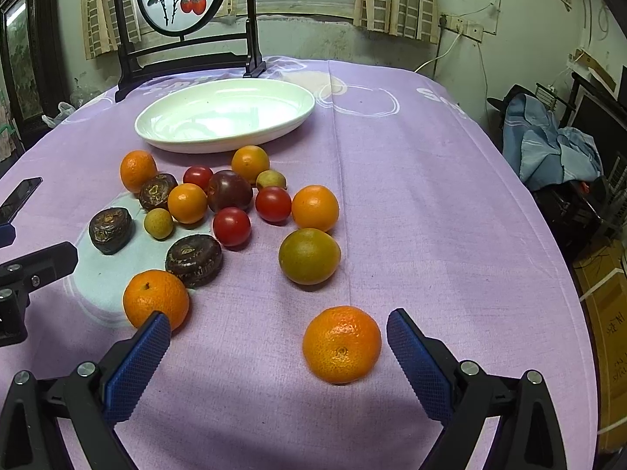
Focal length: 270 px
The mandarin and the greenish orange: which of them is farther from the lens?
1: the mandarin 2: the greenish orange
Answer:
2
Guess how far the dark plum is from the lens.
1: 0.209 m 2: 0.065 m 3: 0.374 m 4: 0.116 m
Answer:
1
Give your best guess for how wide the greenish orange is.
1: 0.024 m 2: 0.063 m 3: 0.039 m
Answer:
3
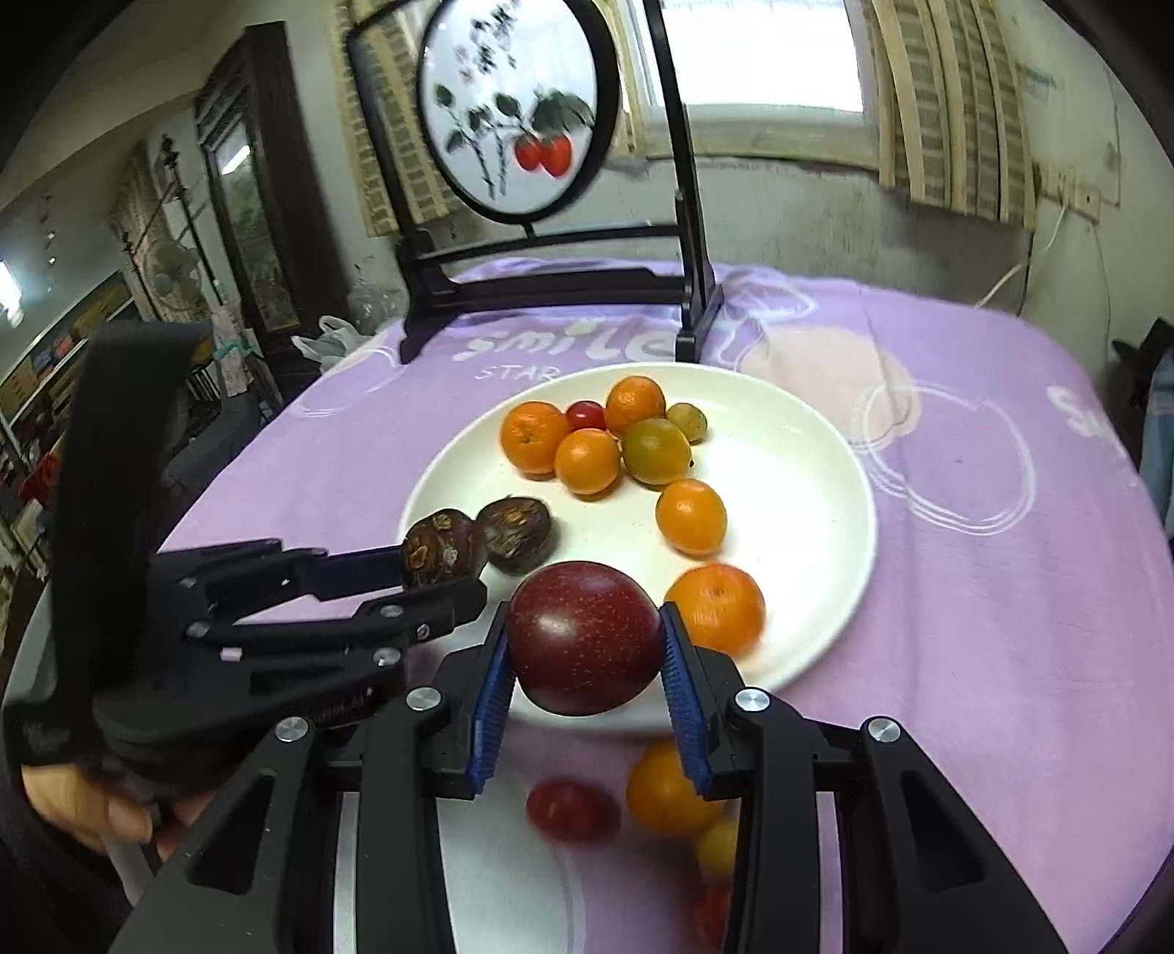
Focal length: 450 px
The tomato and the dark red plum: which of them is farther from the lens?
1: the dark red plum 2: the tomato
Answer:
2
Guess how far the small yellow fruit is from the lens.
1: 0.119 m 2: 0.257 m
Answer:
1
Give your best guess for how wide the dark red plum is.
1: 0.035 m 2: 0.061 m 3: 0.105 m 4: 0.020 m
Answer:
1
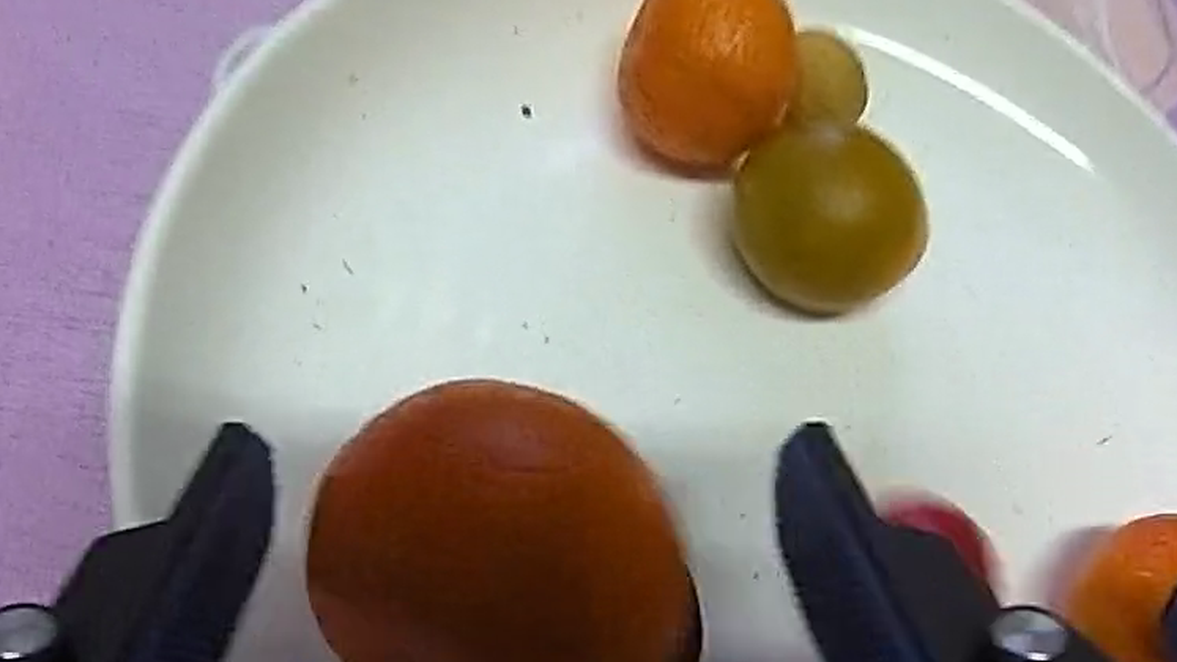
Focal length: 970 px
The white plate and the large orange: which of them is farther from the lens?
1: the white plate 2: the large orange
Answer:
1
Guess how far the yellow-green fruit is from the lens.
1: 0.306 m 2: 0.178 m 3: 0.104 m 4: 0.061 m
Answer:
2
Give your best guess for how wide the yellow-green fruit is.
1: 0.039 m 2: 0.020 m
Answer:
1
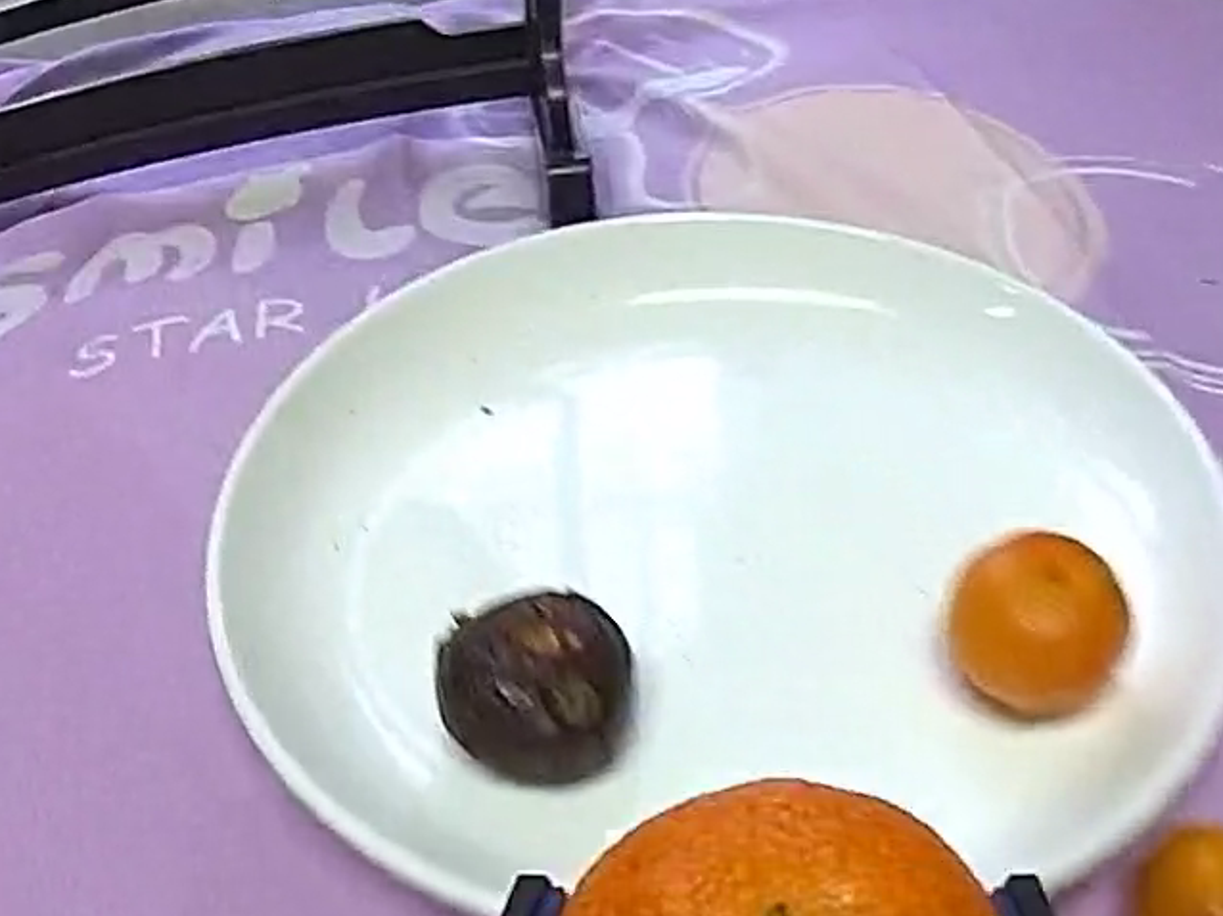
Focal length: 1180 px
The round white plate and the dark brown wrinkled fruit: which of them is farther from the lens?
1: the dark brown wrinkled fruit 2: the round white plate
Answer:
2
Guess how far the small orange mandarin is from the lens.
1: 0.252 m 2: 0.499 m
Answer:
1
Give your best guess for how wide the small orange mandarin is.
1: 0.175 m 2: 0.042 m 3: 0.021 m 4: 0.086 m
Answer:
2
